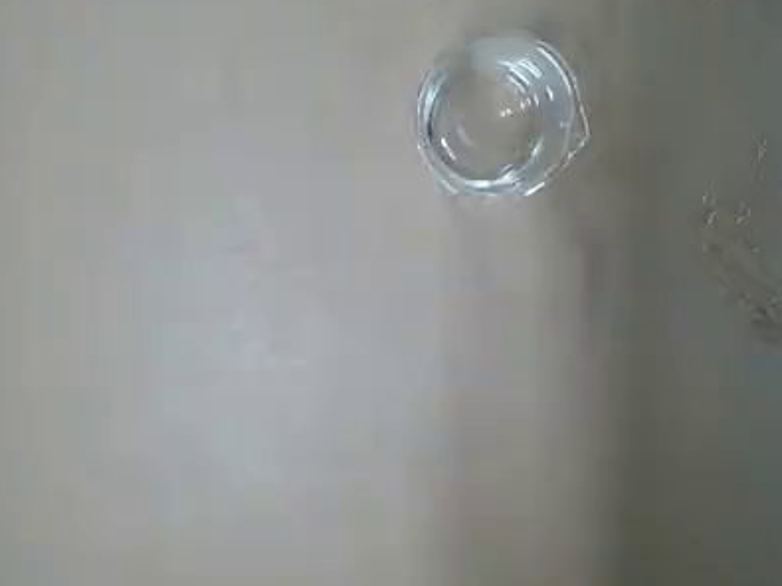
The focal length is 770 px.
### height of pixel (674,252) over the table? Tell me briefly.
Its height is 0.0 cm.

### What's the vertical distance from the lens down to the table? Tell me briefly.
The camera is at 56.9 cm.

